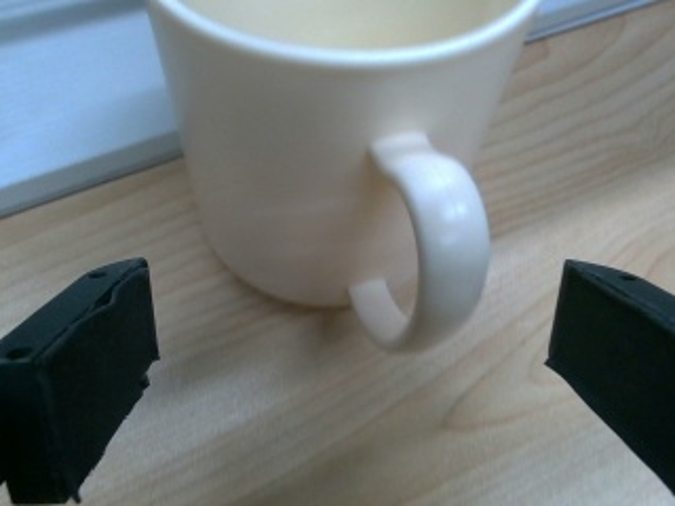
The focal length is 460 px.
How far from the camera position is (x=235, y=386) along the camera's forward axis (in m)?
0.133

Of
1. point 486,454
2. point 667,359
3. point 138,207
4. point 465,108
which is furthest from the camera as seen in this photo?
point 138,207

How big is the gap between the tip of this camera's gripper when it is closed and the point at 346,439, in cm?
4.7

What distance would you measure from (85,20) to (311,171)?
6.60 inches

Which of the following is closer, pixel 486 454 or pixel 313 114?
pixel 313 114

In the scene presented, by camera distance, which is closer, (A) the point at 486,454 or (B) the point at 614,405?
(B) the point at 614,405

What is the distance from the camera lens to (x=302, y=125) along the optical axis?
0.266 ft

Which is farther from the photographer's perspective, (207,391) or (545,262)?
(545,262)

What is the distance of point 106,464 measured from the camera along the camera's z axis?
4.69 inches

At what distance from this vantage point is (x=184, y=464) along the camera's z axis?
0.121 meters

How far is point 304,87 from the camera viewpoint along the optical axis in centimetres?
7.4

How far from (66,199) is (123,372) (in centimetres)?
11.3

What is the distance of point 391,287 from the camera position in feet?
0.454

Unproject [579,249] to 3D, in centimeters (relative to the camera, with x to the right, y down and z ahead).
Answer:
(8.5, -0.1, 16.7)

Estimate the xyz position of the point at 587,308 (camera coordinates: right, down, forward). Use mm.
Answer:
(44, 10, 83)

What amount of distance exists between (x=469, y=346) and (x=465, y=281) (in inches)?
2.79

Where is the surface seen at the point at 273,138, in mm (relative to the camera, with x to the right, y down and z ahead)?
(-12, -22, 85)

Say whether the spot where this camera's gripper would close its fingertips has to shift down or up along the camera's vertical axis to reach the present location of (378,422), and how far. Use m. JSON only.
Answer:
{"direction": "down", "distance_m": 0.041}

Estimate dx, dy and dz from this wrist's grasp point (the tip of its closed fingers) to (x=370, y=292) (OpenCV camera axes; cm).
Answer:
(0.7, 0.3, 1.3)

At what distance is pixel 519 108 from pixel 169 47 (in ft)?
0.541

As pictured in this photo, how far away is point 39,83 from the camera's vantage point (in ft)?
0.555

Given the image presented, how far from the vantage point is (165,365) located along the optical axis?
134mm

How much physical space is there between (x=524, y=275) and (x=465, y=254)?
9.1 cm

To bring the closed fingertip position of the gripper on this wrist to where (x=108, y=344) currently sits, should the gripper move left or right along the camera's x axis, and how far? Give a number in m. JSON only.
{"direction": "left", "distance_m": 0.039}

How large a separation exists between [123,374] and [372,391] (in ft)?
0.257

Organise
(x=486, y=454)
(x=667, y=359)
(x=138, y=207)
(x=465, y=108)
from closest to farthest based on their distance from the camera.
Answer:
(x=667, y=359), (x=465, y=108), (x=486, y=454), (x=138, y=207)

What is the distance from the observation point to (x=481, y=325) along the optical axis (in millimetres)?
149
